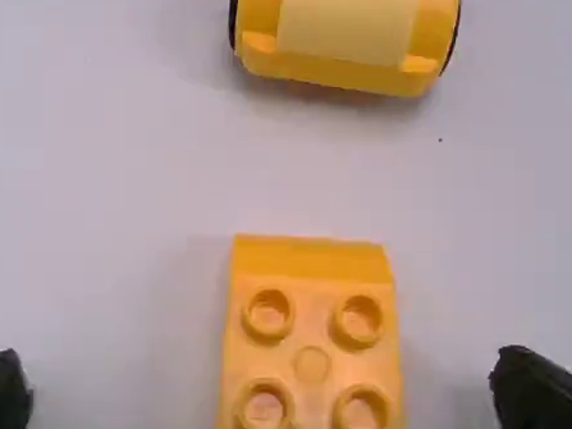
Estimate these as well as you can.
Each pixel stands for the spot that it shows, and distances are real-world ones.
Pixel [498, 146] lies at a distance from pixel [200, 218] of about 85 millimetres.
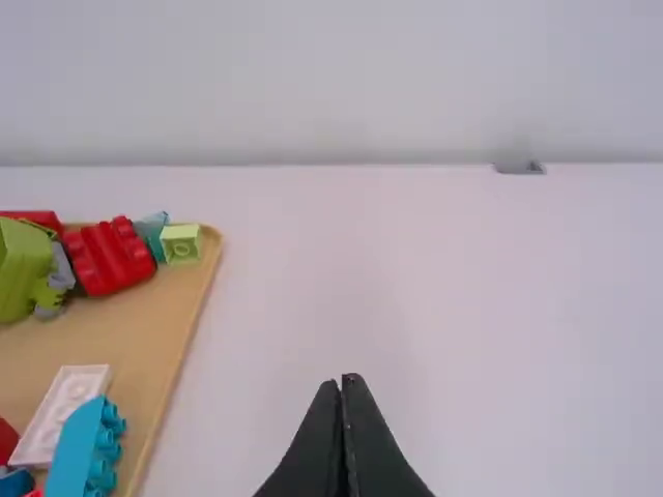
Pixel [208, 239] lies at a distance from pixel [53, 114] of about 318 millimetres.
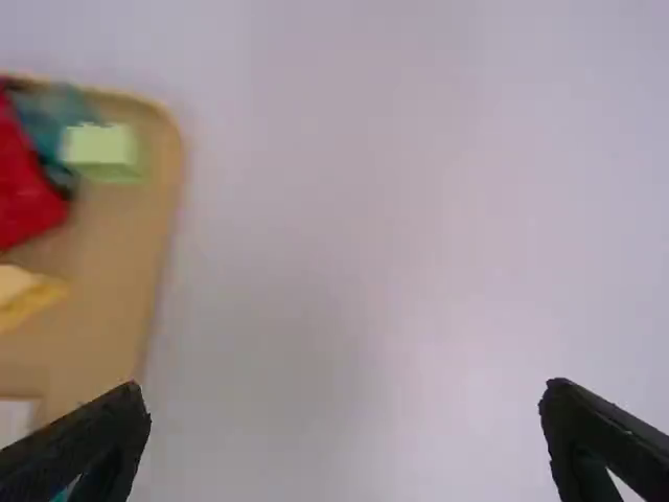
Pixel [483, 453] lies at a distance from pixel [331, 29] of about 276 millimetres.
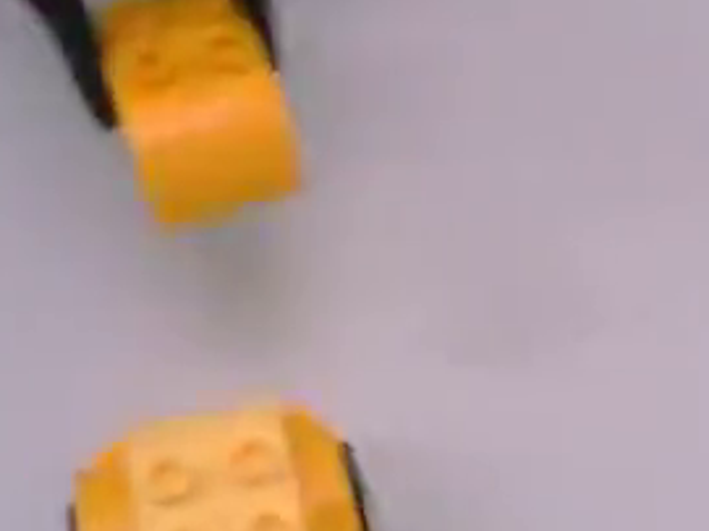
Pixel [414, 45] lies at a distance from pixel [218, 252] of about 108 millimetres.
